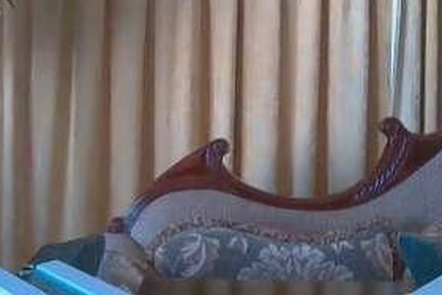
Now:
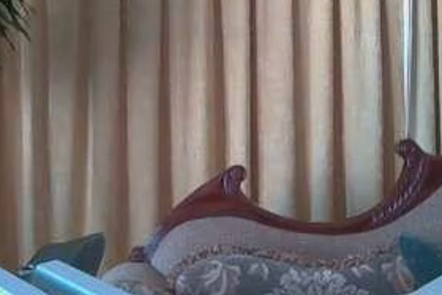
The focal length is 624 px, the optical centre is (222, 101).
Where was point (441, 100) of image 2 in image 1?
[426, 80]
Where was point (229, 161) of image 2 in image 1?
[212, 135]
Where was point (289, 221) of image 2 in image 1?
[271, 196]
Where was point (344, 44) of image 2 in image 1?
[332, 21]
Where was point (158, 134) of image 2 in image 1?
[142, 106]
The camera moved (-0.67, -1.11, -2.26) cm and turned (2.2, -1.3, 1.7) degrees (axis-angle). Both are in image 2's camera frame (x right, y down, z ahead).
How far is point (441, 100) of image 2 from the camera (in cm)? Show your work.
Match in image 1: (426, 80)
Lens distortion: small
Without the rotation = (426, 80) rotated by (-2.2, 1.3, -1.7) degrees = (441, 98)
Shift in y = 98 - 100 = -2 px, too small to triangulate
Depth ≈ 256.4 cm
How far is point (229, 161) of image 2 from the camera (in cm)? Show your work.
Match in image 1: (212, 135)
Lens distortion: small
Without the rotation = (212, 135) rotated by (-2.2, 1.3, -1.7) degrees = (228, 159)
Shift in y = 159 - 161 = -2 px, too small to triangulate
Depth ≈ 253.9 cm
